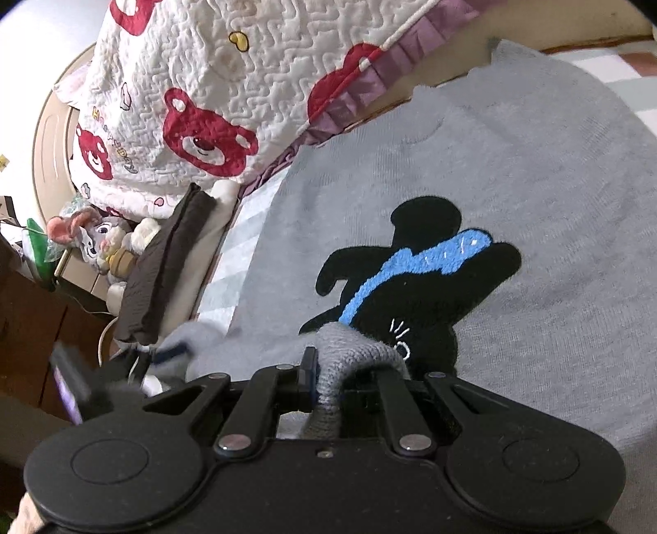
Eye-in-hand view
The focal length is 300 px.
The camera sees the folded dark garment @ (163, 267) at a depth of 523 mm.
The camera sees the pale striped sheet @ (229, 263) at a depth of 550 mm.
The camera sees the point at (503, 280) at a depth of 188 mm.
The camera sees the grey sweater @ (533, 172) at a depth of 200 mm.
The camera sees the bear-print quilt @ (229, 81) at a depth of 432 mm.
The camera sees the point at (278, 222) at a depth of 449 mm.
